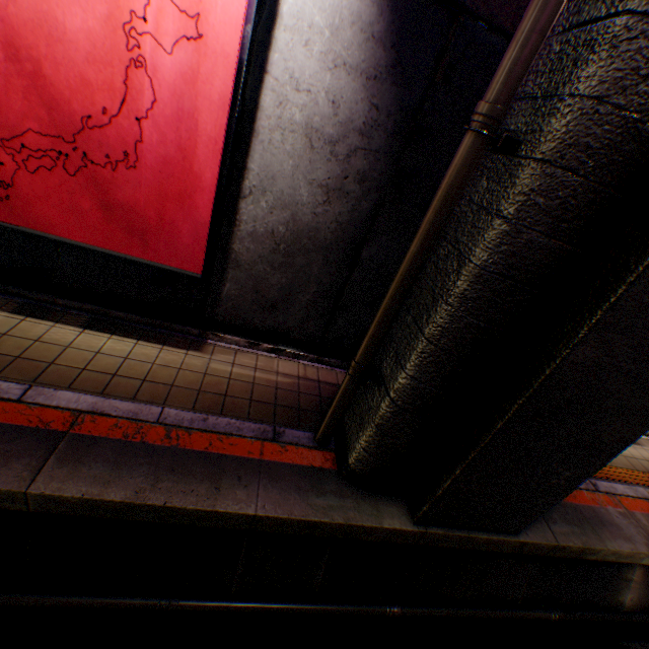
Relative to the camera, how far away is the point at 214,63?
2992mm

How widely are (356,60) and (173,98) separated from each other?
201 centimetres

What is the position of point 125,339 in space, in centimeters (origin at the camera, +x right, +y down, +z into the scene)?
(-285, 21, 464)

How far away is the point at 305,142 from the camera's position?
398 centimetres

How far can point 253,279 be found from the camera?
4.89 m

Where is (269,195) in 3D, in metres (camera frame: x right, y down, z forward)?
(-0.73, -1.70, 4.27)

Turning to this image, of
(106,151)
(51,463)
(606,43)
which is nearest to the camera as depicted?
(606,43)

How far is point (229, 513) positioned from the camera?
3.26 meters

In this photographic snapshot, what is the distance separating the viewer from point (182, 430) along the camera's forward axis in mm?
3779

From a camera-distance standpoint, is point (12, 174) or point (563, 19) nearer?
point (563, 19)

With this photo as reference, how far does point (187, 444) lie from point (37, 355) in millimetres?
2189

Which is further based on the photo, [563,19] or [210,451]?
[210,451]

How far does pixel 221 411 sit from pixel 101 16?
404 cm

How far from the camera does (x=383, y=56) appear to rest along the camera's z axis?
360cm

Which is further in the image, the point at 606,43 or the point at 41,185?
the point at 41,185

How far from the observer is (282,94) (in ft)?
12.1

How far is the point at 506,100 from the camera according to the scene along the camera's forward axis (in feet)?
7.64

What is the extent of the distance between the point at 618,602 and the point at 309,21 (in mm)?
8955

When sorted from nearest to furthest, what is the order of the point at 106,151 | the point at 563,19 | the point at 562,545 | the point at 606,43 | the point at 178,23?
the point at 606,43
the point at 563,19
the point at 178,23
the point at 106,151
the point at 562,545

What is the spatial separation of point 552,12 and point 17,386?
5691 mm

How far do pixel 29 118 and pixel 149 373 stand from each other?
2918 mm

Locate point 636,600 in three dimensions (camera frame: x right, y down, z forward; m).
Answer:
(4.90, 4.34, 5.10)

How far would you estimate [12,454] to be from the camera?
3.00 metres
